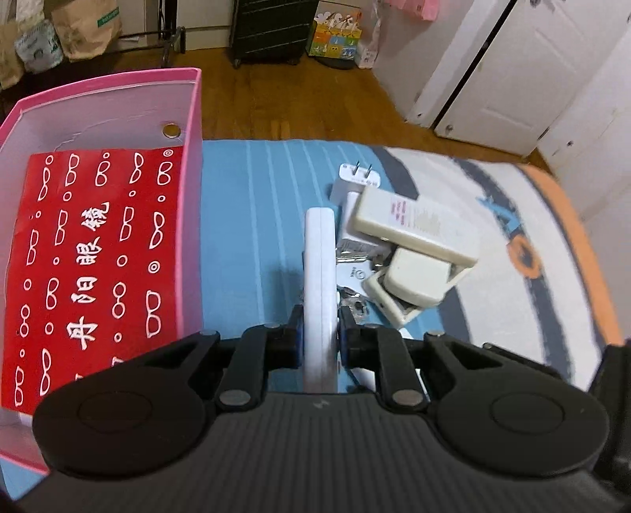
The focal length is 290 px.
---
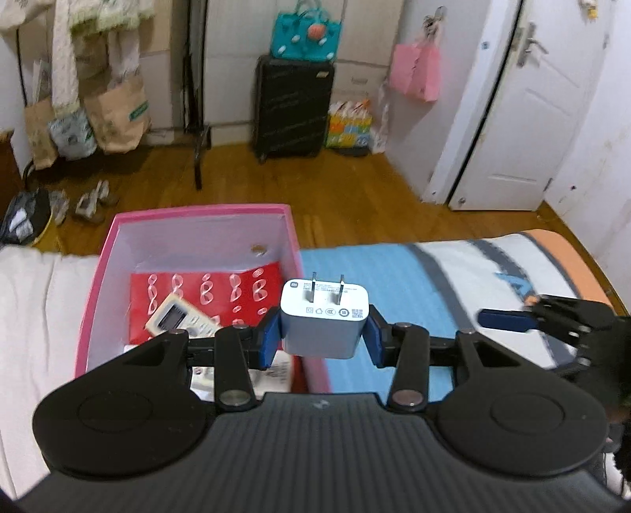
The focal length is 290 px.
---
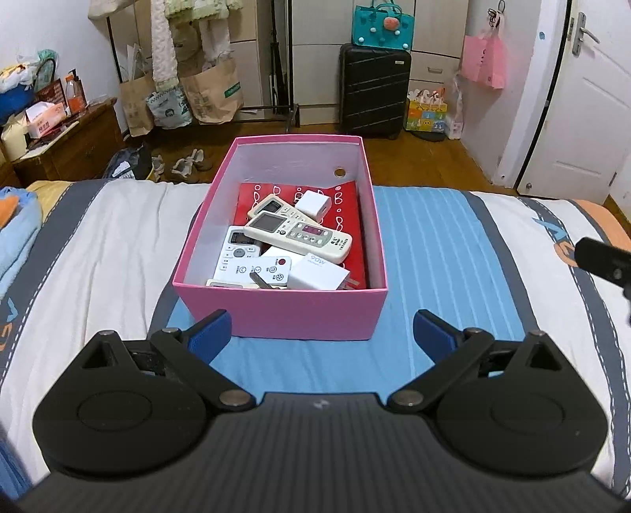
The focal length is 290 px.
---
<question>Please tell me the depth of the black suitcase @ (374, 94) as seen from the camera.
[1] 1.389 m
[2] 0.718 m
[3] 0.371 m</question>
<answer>[1]</answer>
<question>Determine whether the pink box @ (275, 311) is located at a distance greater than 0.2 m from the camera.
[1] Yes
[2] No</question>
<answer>[1]</answer>
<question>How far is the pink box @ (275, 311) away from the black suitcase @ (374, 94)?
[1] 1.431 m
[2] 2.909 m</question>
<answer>[1]</answer>
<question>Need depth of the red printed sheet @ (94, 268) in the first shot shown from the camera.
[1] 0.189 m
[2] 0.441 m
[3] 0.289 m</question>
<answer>[1]</answer>
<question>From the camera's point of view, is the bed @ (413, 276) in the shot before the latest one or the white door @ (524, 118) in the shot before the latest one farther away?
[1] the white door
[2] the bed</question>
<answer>[1]</answer>
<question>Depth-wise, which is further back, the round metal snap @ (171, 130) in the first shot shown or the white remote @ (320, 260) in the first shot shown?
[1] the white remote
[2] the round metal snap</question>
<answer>[2]</answer>
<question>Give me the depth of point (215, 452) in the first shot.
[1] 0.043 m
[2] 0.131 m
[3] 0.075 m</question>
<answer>[1]</answer>
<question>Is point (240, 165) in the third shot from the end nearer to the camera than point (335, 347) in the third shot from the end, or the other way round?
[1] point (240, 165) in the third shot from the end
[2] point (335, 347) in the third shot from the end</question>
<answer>[2]</answer>
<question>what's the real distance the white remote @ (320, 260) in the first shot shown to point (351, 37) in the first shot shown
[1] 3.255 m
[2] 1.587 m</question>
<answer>[2]</answer>
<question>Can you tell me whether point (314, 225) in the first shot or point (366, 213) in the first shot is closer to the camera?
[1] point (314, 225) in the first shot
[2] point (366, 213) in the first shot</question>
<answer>[1]</answer>
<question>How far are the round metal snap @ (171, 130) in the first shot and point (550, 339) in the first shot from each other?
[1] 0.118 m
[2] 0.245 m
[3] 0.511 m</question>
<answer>[3]</answer>
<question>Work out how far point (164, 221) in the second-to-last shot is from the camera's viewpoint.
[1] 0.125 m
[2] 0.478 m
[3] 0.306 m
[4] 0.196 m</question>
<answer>[3]</answer>
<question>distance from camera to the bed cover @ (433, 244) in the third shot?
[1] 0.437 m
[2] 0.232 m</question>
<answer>[1]</answer>
